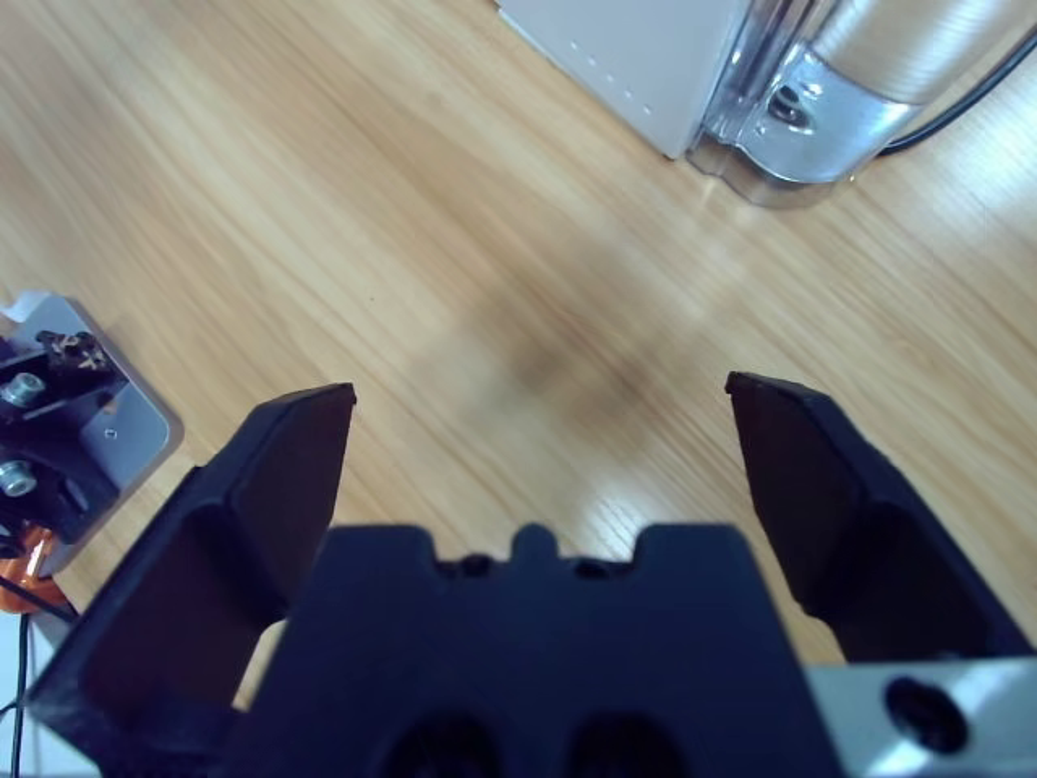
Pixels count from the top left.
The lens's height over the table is 9 inches.
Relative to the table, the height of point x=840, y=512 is 6 inches.
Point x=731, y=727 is 7 inches above the table.
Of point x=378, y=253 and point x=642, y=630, point x=378, y=253 is lower.
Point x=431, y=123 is 0 inches above the table.
